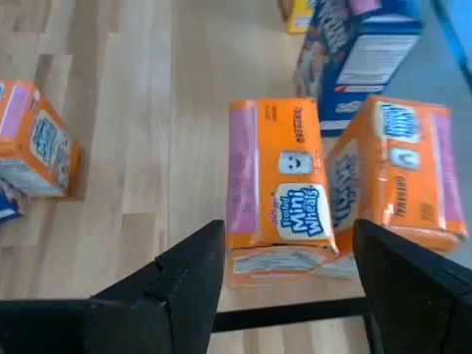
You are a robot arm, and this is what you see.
Prompt: If the goal is to get the blue box at <365, 30> farther from the photo's vertical midline, should I tap its left or right side?
Response: Left

Prompt: If this photo were printed on thin paper, held up to a light and viewed from the back, on which side would the orange box at <17, 139> be: left or right?
Response: Right

